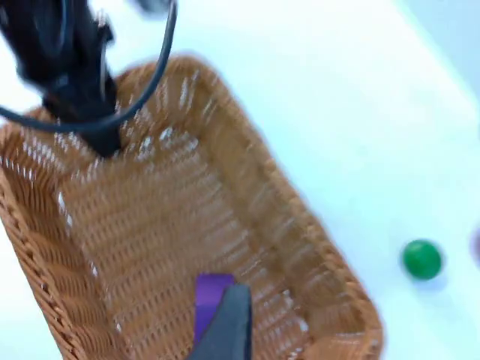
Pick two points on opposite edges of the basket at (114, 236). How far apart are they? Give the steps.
Physical size ≈ 23.1 cm
Edge pixels: (38, 304), (299, 198)
Apparent size = √((299 - 38)² + (304 - 198)²) = 282 px
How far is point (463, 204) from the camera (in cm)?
56.2
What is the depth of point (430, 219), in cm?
54.8
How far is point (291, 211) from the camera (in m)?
0.422
